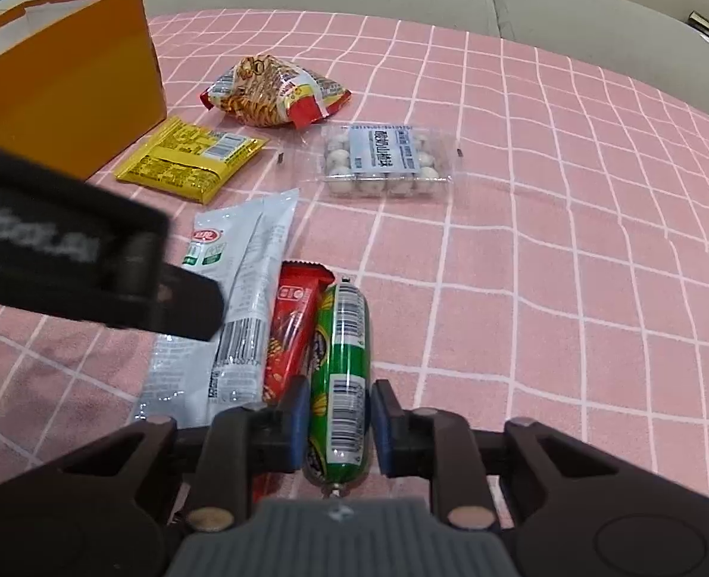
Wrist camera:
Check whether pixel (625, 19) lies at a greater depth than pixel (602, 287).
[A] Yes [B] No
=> A
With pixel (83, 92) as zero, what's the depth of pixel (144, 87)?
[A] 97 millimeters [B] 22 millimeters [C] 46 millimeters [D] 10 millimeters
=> C
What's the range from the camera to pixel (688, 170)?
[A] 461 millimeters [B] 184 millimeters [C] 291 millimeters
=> C
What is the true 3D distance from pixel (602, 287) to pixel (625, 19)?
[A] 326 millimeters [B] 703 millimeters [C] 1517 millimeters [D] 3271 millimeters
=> B
